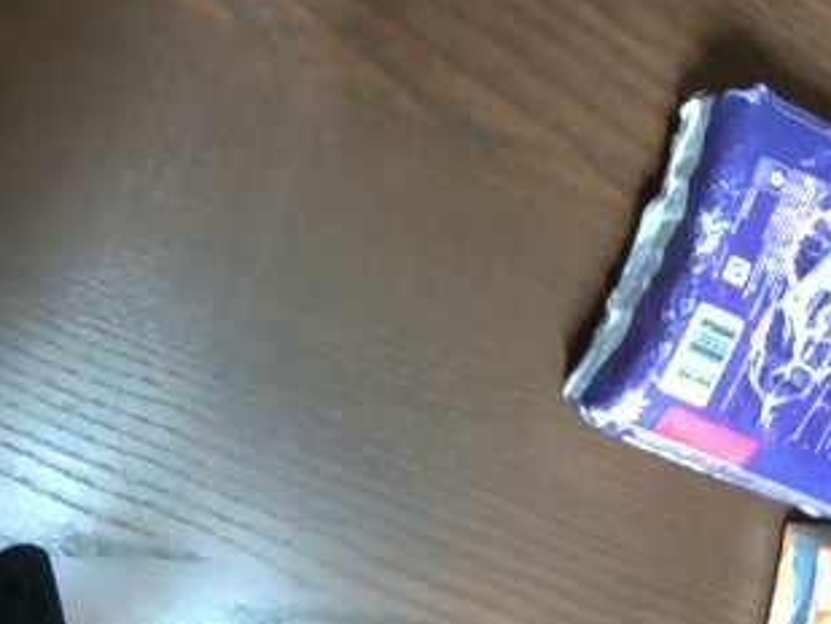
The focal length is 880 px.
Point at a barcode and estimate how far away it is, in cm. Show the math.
Pixel: (700, 359)
Endpoints: (681, 397), (724, 310)
Size in the image = sqrt((724 - 681)^2 + (397 - 310)^2) = 97 px
True size: about 3.3 cm
Depth = focal length * true size / size in the image = 880 * 3.3 / 97 = 29.9 cm
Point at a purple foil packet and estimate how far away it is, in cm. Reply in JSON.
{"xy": [813, 262], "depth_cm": 30.0}
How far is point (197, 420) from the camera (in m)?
0.315
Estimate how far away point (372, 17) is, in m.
0.310
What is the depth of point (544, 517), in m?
0.350
